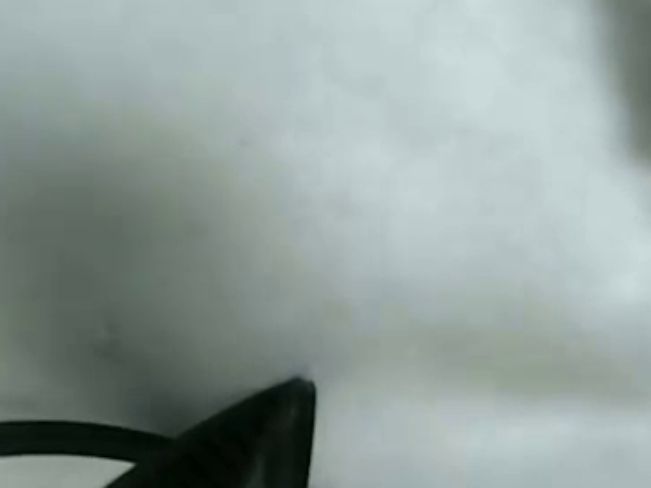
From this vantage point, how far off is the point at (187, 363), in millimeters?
I'd estimate 108 millimeters.
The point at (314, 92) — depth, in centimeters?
It's 8.4 centimeters away.
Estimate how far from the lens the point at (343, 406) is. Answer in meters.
I'd estimate 0.115 meters.
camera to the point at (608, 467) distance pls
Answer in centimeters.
About 12.6 centimeters from the camera.
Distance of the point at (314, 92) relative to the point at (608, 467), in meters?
Approximately 0.079 meters.
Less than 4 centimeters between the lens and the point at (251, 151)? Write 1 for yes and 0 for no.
0
